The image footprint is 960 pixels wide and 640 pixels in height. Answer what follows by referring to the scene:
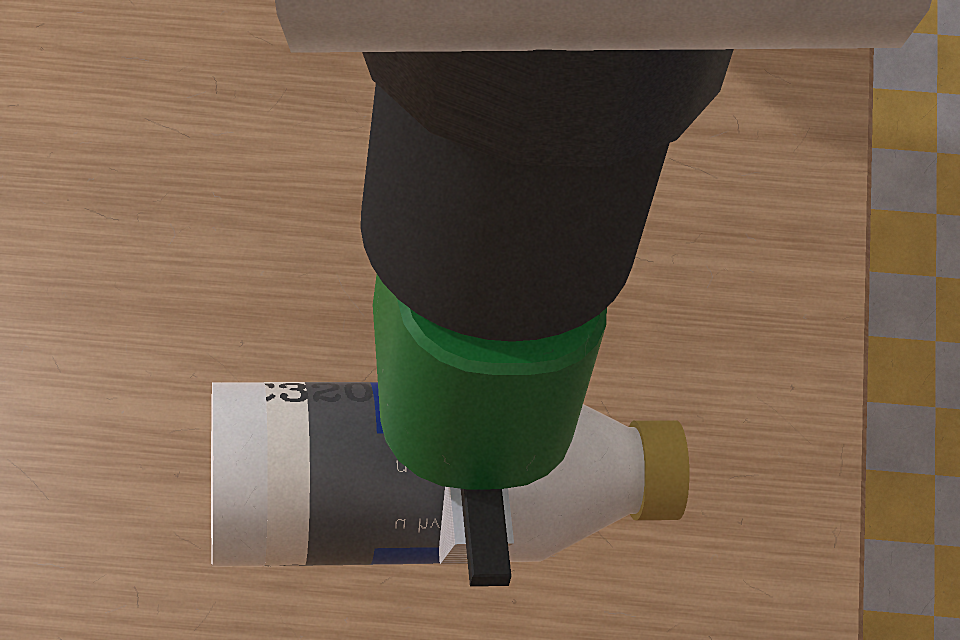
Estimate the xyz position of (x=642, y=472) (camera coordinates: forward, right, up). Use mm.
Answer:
(563, 48, -45)

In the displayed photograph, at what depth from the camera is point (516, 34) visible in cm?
35.8

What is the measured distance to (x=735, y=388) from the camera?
2.308ft

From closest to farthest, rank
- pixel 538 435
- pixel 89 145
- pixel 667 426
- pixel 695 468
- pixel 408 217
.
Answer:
pixel 408 217
pixel 538 435
pixel 667 426
pixel 695 468
pixel 89 145

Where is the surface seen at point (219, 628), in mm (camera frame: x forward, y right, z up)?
(674, -92, -109)

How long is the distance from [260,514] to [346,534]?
0.99 inches

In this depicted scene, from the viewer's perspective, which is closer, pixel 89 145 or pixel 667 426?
pixel 667 426

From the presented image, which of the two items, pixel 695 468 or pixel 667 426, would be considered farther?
pixel 695 468

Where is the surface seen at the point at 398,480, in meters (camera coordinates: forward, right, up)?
(0.538, -0.023, -0.045)

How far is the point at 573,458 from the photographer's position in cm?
55.0

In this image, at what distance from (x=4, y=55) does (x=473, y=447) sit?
1.172 feet

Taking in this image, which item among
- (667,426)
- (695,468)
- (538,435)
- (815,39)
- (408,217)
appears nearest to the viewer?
(815,39)

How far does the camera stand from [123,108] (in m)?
0.746

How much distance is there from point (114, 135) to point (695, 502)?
0.264m

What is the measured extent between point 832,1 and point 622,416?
369 mm

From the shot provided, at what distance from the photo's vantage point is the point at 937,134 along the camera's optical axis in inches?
62.12

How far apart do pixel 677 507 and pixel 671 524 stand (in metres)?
0.121

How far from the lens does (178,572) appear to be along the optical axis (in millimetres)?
681

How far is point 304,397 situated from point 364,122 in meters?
0.219

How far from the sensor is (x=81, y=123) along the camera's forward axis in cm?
74.4

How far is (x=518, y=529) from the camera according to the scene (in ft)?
1.798

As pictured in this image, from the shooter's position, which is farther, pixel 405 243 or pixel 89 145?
pixel 89 145

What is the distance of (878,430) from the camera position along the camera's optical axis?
148.9cm
